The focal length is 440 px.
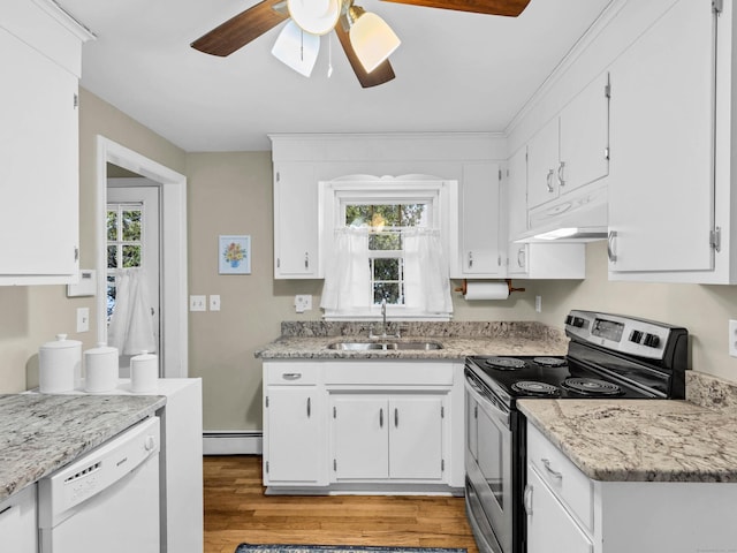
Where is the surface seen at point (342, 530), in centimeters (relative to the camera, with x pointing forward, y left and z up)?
(235, 14, -134)

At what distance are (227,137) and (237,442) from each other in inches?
89.1

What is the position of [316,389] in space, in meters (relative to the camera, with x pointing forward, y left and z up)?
(2.69, 0.32, -0.69)

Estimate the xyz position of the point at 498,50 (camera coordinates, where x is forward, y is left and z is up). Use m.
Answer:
(1.92, -0.56, 0.98)

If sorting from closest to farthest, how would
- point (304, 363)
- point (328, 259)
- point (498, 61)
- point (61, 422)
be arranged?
1. point (61, 422)
2. point (498, 61)
3. point (304, 363)
4. point (328, 259)

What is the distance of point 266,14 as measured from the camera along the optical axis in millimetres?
1368

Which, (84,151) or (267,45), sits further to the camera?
(84,151)

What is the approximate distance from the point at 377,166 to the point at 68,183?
1.88m

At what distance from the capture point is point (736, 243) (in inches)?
42.7

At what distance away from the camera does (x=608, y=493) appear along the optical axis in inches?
42.6

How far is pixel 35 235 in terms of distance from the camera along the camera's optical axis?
1.55 meters

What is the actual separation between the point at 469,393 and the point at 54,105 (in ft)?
7.47

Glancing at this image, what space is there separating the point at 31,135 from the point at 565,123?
7.04ft

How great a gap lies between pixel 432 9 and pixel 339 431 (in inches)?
87.6

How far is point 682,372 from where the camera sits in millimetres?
1648

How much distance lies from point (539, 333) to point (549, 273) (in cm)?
73

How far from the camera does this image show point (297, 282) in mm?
3393

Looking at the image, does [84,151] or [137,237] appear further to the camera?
[137,237]

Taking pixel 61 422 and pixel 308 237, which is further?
pixel 308 237

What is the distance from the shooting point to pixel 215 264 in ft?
11.3

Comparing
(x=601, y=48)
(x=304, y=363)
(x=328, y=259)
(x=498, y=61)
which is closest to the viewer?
(x=601, y=48)

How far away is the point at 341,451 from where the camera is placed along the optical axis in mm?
2688

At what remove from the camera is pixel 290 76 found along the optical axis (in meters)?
2.14
